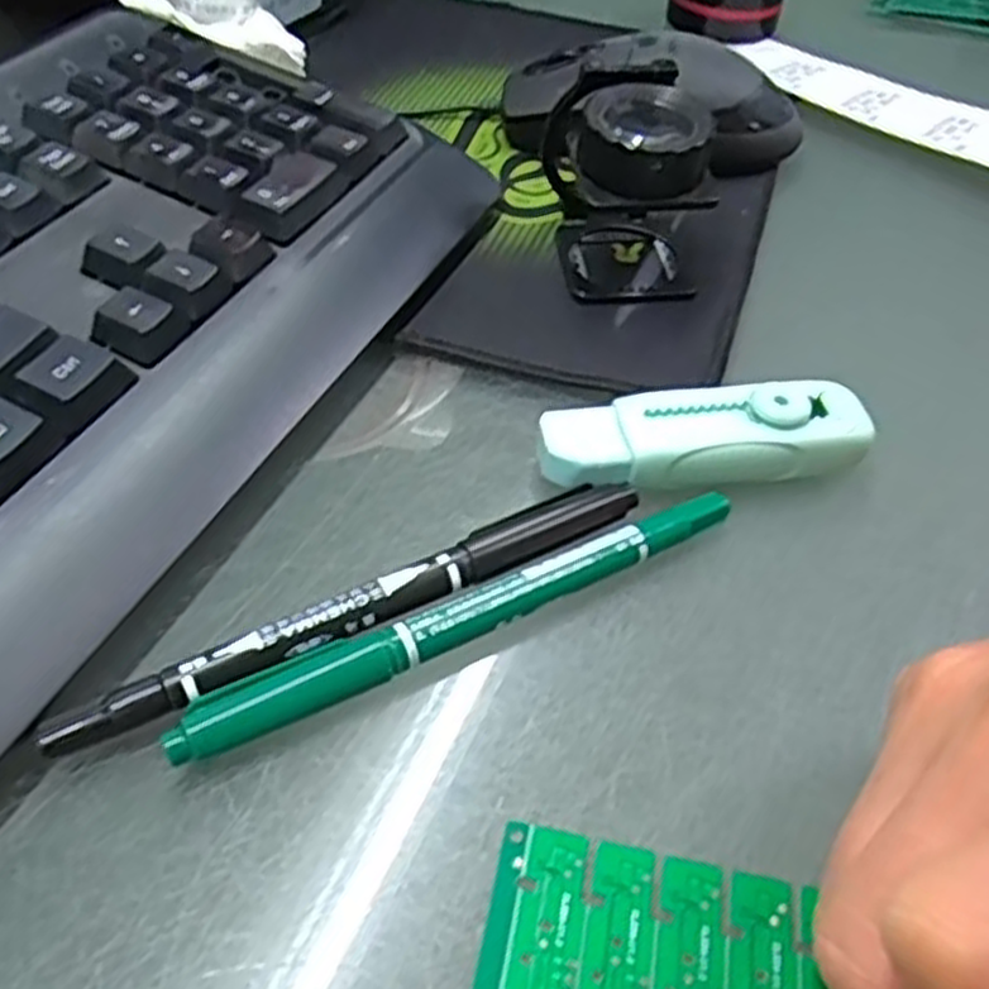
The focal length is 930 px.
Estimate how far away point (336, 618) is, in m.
0.203
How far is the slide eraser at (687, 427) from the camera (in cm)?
24.5
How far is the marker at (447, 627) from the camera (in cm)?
20.9
